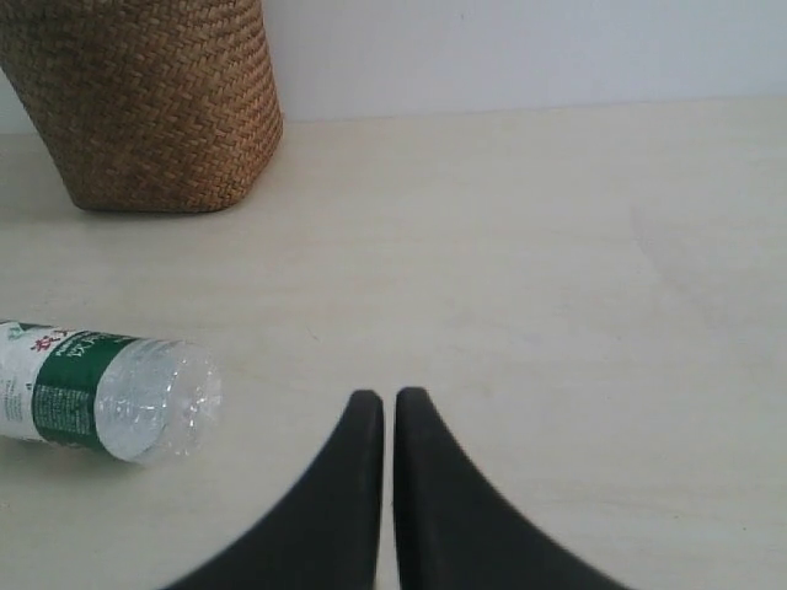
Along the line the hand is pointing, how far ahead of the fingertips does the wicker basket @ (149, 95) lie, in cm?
Around 37.3 cm

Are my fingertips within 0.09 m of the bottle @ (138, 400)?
No

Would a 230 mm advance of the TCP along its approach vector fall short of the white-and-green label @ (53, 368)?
No

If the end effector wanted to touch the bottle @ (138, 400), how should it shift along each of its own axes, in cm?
12.0 cm left; 8.9 cm down; 15.3 cm forward

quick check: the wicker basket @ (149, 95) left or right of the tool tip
Left

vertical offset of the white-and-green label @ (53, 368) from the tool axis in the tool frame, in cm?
7.3 cm down

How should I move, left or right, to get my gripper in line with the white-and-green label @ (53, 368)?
Left

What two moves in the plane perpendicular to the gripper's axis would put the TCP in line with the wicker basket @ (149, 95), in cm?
17.6 cm left; 3.6 cm up

